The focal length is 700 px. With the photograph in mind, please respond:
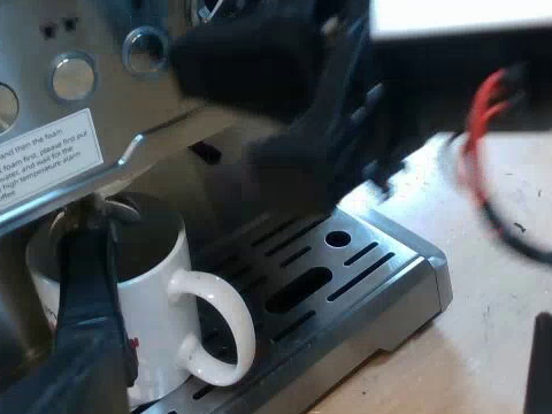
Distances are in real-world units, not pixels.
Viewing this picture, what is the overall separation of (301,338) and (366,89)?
0.270m

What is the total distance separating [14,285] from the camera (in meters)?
0.390

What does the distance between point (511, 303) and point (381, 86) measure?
1.246 ft

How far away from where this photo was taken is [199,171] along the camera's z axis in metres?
0.462

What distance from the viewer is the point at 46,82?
24.2cm

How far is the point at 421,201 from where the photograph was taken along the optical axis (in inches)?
24.84

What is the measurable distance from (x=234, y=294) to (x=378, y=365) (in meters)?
0.173

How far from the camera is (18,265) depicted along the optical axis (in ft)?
1.266

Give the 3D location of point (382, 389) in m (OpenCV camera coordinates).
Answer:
(0.072, 0.124, 0.470)

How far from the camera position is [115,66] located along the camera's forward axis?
0.258 meters

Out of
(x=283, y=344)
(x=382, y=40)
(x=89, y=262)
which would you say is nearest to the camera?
(x=382, y=40)

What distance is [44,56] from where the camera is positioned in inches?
9.37

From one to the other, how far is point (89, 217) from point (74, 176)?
44 millimetres

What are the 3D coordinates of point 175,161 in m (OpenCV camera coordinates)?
(-0.063, -0.029, 0.443)

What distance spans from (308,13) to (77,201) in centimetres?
15.2

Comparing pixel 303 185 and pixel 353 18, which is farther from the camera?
pixel 353 18

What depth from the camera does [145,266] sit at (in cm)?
35.6

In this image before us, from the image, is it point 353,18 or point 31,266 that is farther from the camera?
point 31,266

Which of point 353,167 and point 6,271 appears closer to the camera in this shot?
point 353,167

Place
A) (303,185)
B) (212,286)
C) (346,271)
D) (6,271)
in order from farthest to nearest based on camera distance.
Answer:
(346,271) → (6,271) → (212,286) → (303,185)

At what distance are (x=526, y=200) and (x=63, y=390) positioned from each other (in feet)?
1.939

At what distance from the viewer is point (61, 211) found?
35.0cm

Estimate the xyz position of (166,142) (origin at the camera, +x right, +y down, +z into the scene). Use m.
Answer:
(-0.045, -0.027, 0.290)
